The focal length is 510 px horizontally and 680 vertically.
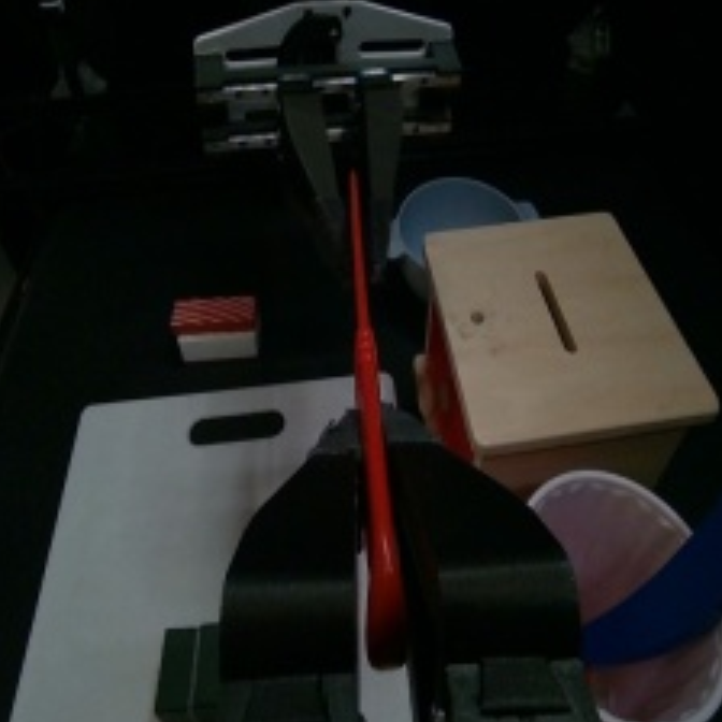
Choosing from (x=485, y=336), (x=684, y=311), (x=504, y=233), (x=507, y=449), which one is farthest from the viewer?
(x=684, y=311)

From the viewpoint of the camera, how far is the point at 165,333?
18.28 inches

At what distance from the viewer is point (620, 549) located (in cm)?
27.9

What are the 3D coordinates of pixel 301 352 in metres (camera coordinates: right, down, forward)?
(-0.054, -0.005, 0.453)

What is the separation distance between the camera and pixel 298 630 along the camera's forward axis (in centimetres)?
6.5

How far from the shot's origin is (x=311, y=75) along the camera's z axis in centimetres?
24.7

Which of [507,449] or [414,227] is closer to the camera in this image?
[507,449]

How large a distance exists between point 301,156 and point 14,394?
348mm

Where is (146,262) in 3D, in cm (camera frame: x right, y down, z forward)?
(-22.3, -7.7, 51.8)

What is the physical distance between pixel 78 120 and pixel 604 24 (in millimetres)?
709

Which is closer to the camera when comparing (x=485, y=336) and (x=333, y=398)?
(x=485, y=336)

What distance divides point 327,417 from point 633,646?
9.50 inches

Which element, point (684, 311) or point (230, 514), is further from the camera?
point (684, 311)

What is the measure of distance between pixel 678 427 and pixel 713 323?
235 millimetres

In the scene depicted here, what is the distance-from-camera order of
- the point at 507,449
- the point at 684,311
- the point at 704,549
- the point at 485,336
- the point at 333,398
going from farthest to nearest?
the point at 684,311, the point at 333,398, the point at 485,336, the point at 507,449, the point at 704,549

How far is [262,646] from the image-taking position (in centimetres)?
6.5

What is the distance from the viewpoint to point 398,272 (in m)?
0.509

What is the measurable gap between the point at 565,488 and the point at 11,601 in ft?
1.183

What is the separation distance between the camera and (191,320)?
0.425 meters

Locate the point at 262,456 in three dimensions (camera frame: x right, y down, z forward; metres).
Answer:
(-0.077, 0.056, 0.394)

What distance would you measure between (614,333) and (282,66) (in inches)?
9.05

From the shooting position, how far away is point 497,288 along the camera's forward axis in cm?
33.9

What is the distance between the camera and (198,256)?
0.523m
